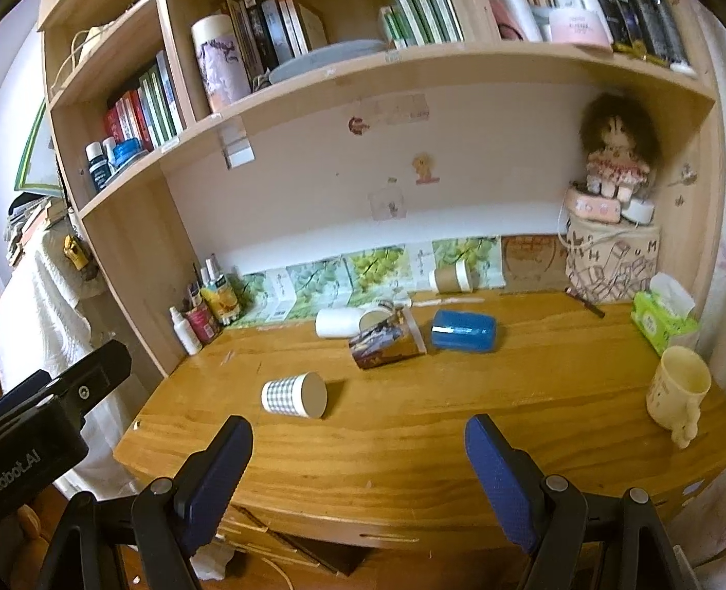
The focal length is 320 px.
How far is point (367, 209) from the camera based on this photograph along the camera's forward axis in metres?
0.681

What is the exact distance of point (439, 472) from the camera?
1.090ft

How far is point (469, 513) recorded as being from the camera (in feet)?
0.900

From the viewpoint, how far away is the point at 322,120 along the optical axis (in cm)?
59.3

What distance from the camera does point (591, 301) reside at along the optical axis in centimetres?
52.3

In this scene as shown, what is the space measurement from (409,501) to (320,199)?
60.8 cm

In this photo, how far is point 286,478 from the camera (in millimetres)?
368

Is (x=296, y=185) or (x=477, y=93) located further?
(x=296, y=185)

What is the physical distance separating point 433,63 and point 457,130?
27.9 cm

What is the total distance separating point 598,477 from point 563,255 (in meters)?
0.523

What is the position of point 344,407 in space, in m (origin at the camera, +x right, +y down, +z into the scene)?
(-0.029, 0.172, 0.465)

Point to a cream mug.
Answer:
(678, 388)

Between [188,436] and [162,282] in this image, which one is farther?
[162,282]

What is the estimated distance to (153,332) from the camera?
63.6 centimetres

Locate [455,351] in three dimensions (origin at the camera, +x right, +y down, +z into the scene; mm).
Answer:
(157, 93, 516)

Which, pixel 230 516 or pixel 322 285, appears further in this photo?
pixel 322 285

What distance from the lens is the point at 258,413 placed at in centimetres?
49.2

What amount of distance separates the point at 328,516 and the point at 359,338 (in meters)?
0.281
